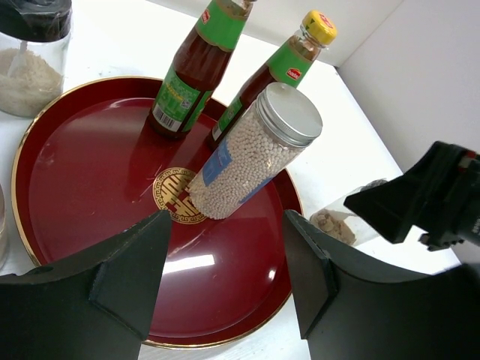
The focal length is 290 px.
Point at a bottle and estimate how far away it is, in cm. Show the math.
Location: (190, 72)
Edge pixels: (176, 52), (223, 74)
Apparent span = √((223 − 176)² + (74 − 52)²) = 52 px
True span ≈ 4.9 cm
Depth = focal length × true span / apparent span = 290 × 4.9 / 52 = 27.3 cm
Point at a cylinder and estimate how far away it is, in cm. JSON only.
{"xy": [251, 154], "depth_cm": 23.8}
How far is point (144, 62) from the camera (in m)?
0.402
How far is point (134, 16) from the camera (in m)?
0.446
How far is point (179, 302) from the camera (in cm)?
25.7
